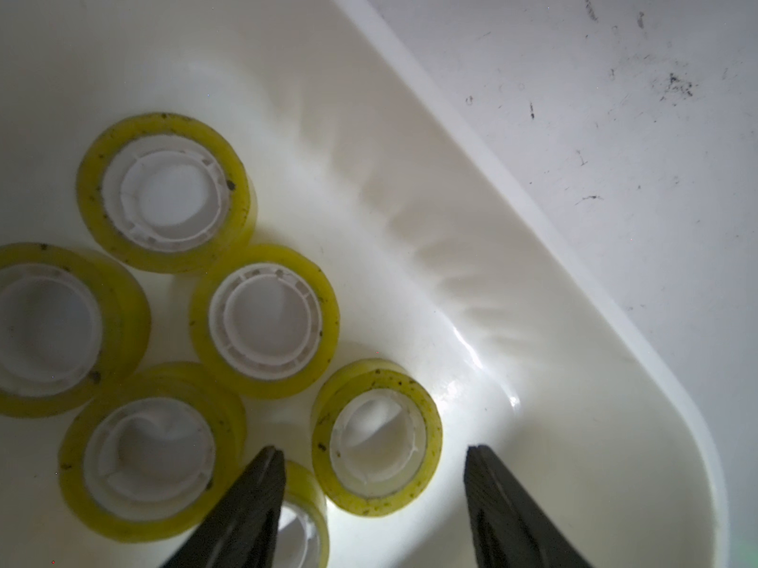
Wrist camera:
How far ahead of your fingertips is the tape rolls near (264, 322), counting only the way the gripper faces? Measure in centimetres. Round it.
3 centimetres
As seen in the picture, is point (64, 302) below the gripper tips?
no
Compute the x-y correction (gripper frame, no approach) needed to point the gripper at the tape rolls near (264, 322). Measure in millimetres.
left: 41 millimetres, then up: 24 millimetres
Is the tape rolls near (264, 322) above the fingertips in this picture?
yes
